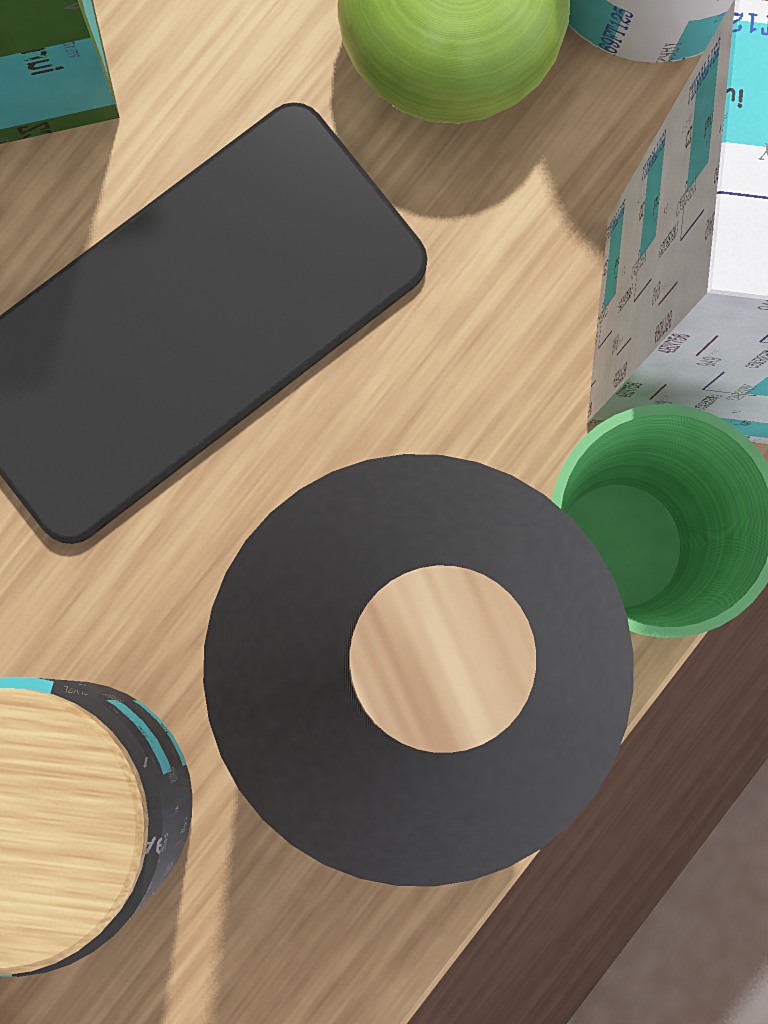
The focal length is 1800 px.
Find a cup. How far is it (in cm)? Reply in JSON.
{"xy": [672, 515], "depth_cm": 60.2}
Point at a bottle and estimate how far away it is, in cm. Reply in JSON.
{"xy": [418, 670], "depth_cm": 28.9}
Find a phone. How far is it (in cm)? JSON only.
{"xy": [193, 318], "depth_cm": 60.1}
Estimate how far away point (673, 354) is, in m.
0.485
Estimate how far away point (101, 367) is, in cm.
59.8
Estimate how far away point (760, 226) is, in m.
0.416
